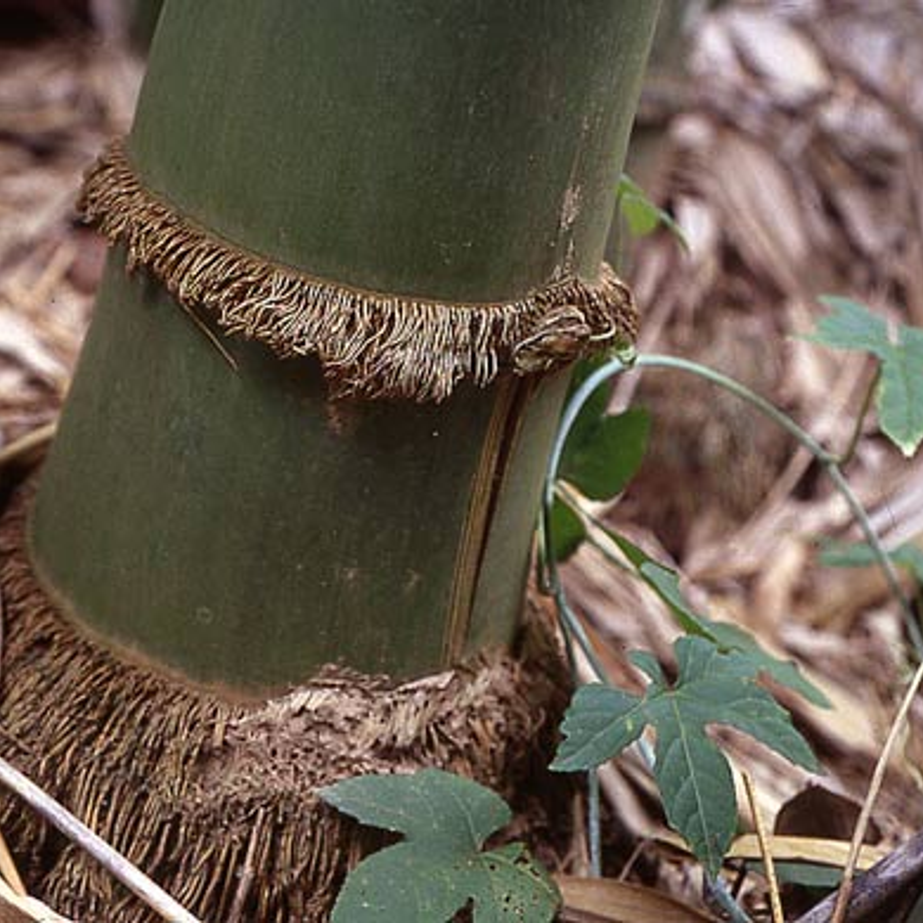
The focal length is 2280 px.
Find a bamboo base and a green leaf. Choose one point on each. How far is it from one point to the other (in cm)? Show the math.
Bamboo base: at (237, 760), depth: about 79.9 cm
Green leaf: at (685, 737), depth: about 75.8 cm
Gap in the image plane: about 14.9 cm
Depth gap = 79.9 - 75.8 = 4.1 cm
Distance = sqrt(gap in the image plane^2 + depth gap^2) = sqrt(14.9^2 + 4.1^2) = 15.5 cm
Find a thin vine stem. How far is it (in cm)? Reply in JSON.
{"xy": [841, 488], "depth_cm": 89.7}
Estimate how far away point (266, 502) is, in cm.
77.7
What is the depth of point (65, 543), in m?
0.830
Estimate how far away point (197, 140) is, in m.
0.760
